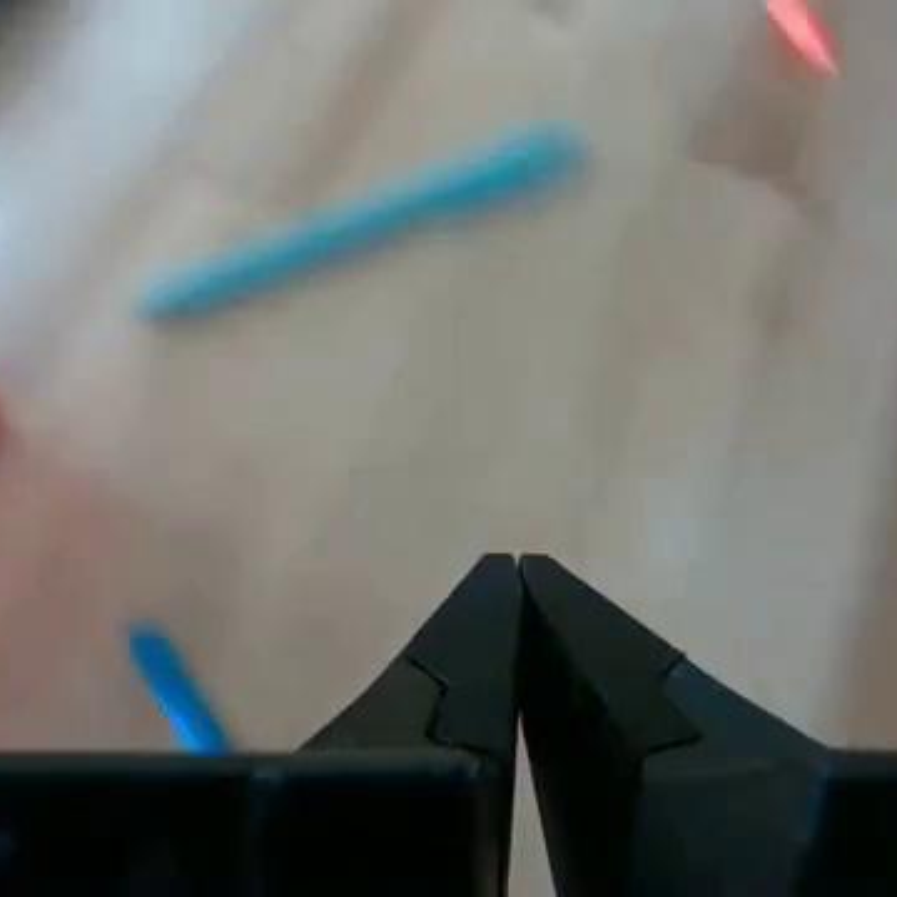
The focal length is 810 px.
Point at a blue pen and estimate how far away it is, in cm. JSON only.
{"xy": [534, 158], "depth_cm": 26.4}
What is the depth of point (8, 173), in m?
0.263
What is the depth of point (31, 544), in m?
0.214
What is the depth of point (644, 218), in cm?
25.4
